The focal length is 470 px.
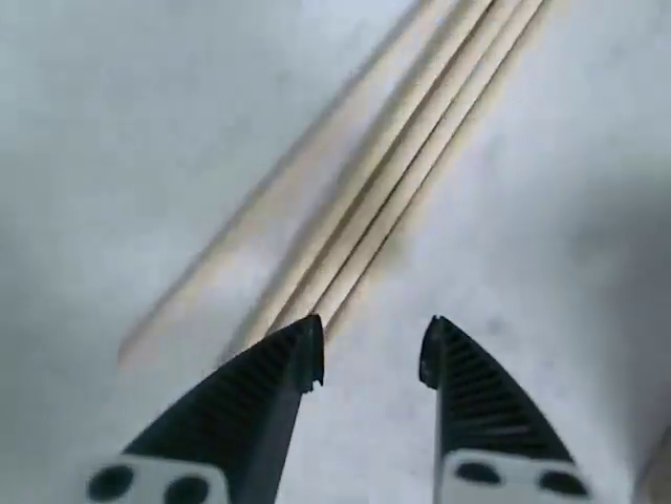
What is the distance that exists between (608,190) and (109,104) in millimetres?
163

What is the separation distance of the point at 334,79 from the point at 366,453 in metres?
0.131

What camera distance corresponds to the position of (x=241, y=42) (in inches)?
5.88

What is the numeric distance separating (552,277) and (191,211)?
123mm

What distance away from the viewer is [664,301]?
0.161 m

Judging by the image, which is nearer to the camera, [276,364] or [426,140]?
[276,364]

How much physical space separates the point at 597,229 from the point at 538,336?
0.041m

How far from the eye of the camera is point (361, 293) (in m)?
0.165

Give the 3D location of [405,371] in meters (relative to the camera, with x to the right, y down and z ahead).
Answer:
(0.027, 0.044, 0.169)

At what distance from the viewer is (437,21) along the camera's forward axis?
0.148 meters

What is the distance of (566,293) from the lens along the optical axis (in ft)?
0.530

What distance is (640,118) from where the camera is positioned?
15.1 cm

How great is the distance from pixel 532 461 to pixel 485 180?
0.097 meters

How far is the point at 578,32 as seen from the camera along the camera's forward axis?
14.7 cm

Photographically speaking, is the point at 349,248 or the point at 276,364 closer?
the point at 276,364

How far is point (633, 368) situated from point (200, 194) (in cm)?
16.0

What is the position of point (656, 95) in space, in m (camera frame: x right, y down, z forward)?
(0.102, -0.047, 0.149)

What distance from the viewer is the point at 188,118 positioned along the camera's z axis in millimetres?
154

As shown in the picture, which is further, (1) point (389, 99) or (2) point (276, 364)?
(1) point (389, 99)

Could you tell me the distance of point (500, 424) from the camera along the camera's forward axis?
89 millimetres

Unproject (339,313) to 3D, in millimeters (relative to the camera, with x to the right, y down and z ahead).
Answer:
(3, 24, 167)
